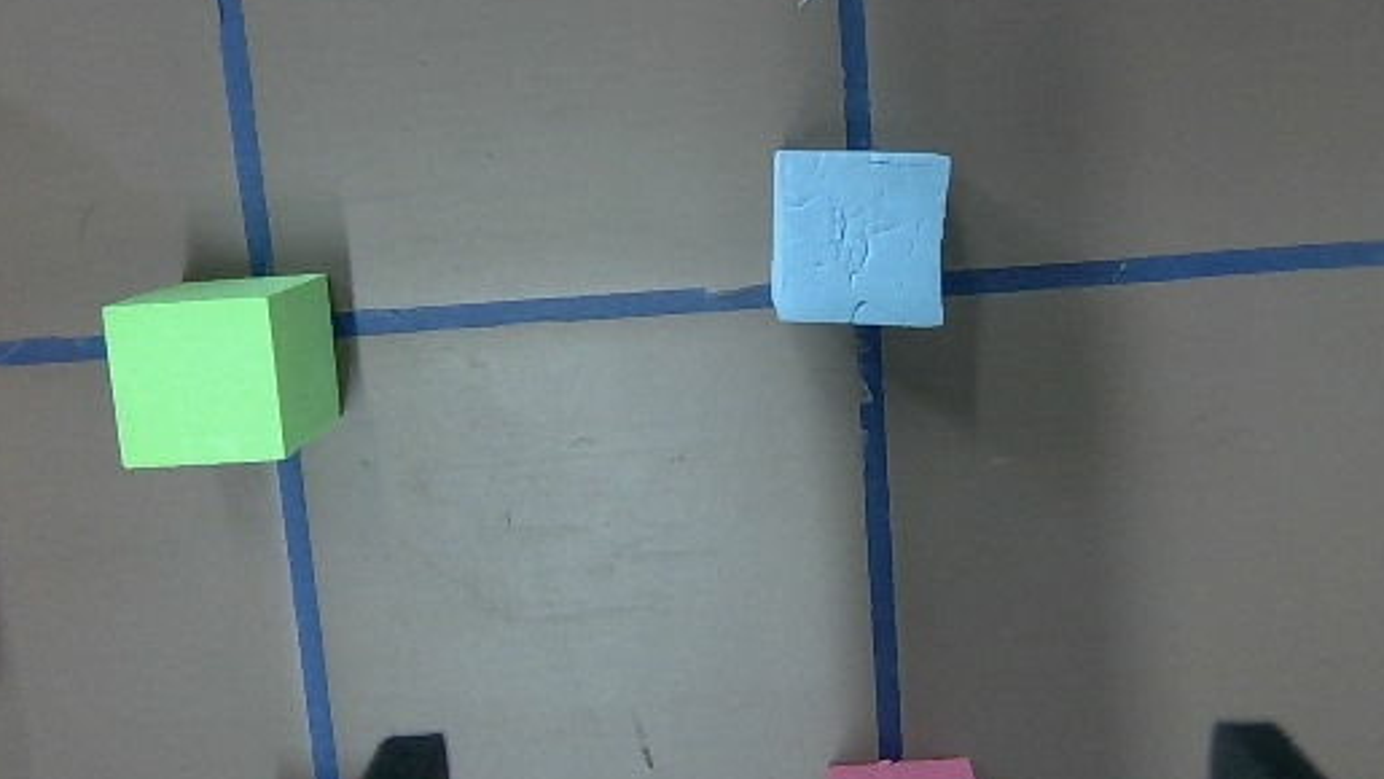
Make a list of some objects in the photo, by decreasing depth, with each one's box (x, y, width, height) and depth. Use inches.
green cube: [102, 274, 237, 193], 17.3 in
light blue cube: [771, 150, 180, 178], 16.9 in

